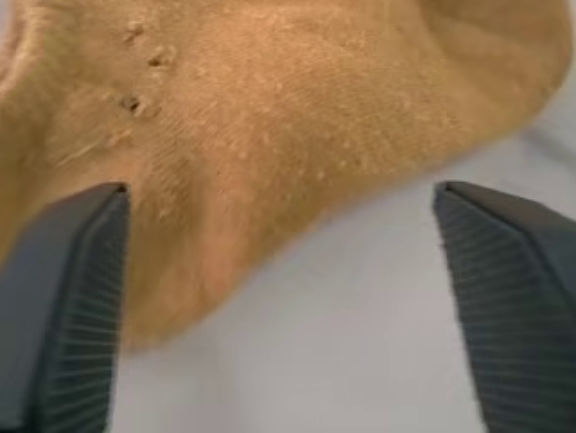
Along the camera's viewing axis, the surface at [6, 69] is 5 in out.
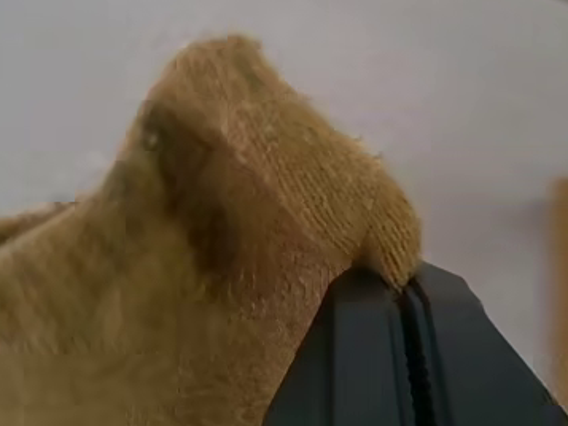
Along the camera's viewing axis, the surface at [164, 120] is 4 in out.
